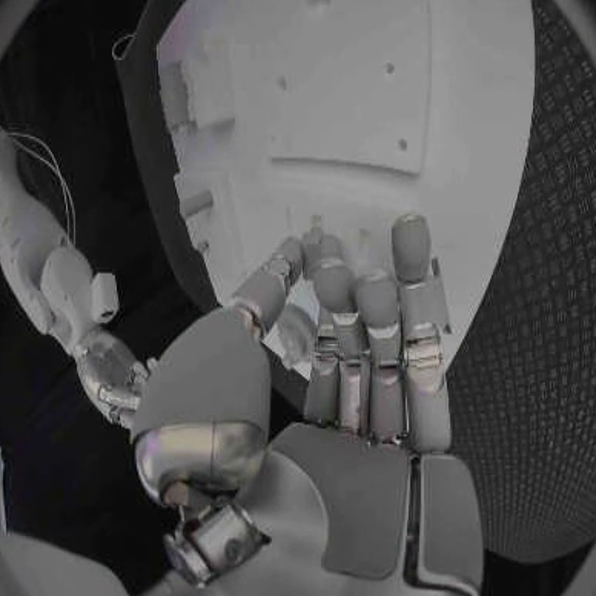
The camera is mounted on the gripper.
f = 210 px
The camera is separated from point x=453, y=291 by 10.1 cm.
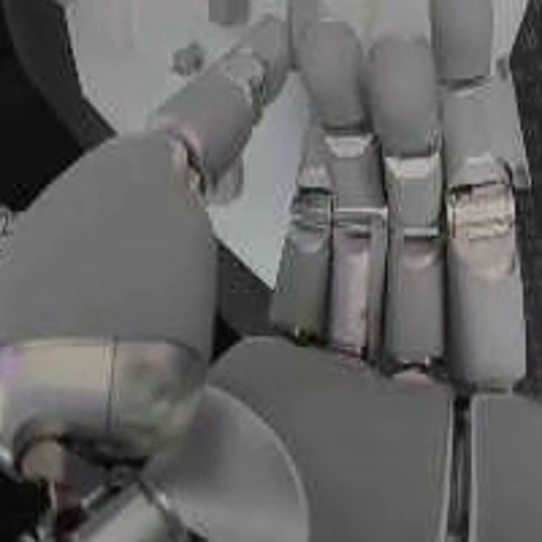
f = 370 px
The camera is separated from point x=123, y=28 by 21.7 cm.
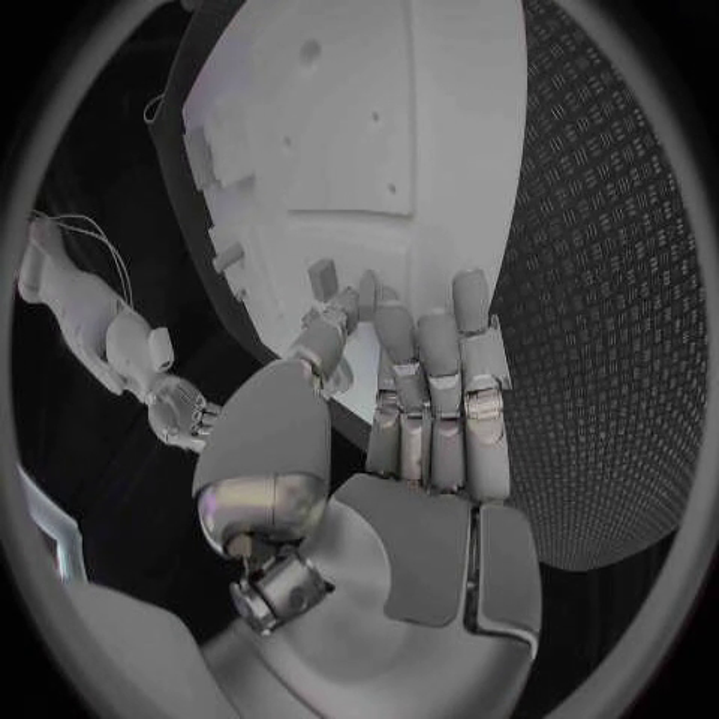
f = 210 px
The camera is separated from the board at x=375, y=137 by 7.9 cm.
